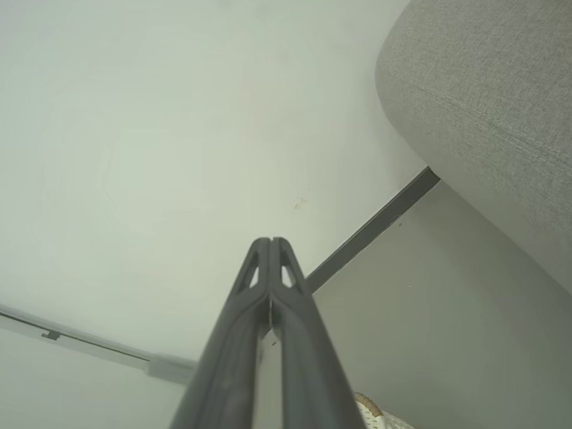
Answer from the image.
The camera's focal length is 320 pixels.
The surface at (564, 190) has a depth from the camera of 18.0 cm.
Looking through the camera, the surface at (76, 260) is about 66.7 cm away.
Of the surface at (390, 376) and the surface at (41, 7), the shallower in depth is the surface at (41, 7).
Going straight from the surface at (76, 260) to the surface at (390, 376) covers 69.4 cm.
